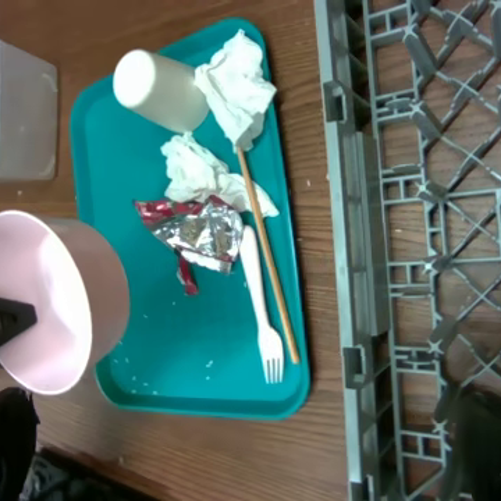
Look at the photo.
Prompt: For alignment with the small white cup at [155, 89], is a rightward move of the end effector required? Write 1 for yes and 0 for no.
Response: 0

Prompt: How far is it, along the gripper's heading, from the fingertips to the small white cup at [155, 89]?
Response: Around 38.8 centimetres forward.

